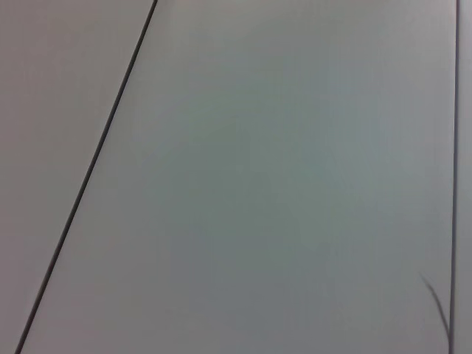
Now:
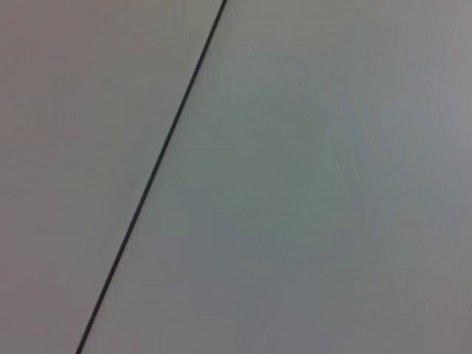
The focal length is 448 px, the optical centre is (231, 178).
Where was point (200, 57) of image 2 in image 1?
[100, 133]
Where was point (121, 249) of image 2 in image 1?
[19, 343]
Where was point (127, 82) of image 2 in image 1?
[21, 163]
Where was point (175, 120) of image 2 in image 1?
[76, 198]
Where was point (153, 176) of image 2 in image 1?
[52, 259]
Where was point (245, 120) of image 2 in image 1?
[149, 192]
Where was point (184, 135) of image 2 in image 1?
[85, 212]
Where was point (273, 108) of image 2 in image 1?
[177, 178]
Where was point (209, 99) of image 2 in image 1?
[112, 174]
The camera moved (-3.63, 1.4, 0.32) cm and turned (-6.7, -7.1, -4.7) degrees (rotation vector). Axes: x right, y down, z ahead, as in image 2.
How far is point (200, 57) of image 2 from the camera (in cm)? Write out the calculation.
Match in image 1: (100, 133)
Lens distortion: small
Corrected for the turn = (100, 133) rotated by (6.7, 7.1, 4.7) degrees = (163, 73)
Disparity in x = 163 - 200 = -37 px
Pixels from centre = 163 - 231 = -68 px
Depth = (focal length · move right - pixels from centre · move ahead) / disparity = (448 · (-3.63) - (-68) · 0.32) / (-37) = (-1626.24 - (-21.76)) / (-37) = -1604.48 / (-37) = 43.4 cm
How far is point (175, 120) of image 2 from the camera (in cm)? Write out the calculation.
Match in image 1: (76, 198)
Lens distortion: small
Corrected for the turn = (76, 198) rotated by (6.7, 7.1, 4.7) degrees = (137, 136)
Disparity in x = 137 - 175 = -38 px
Pixels from centre = 137 - 231 = -94 px
Depth = (focal length · move right - pixels from centre · move ahead) / disparity = (448 · (-3.63) - (-94) · 0.32) / (-38) = (-1626.24 - (-30.08)) / (-38) = -1596.16 / (-38) = 42.0 cm
